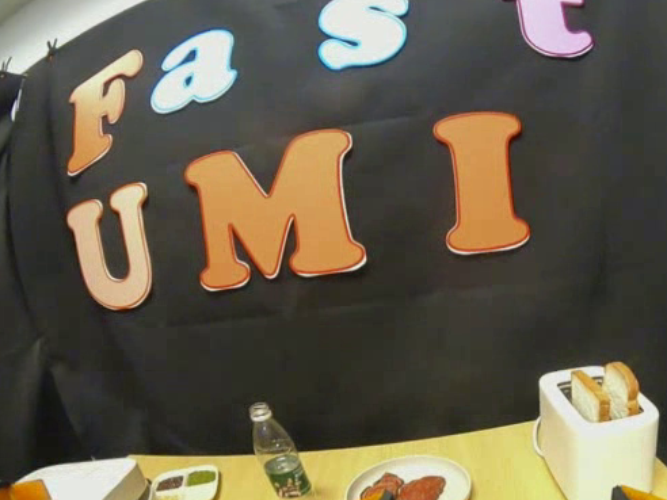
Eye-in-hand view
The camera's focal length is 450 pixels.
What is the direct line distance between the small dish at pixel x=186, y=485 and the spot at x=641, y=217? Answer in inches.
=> 43.5in
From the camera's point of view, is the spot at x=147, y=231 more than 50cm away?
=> Yes
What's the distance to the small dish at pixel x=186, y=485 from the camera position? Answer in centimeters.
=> 72.4cm
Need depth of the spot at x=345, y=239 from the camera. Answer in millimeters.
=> 833mm
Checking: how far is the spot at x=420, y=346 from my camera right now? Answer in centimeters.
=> 81.9cm
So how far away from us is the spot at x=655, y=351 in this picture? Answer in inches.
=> 27.4in
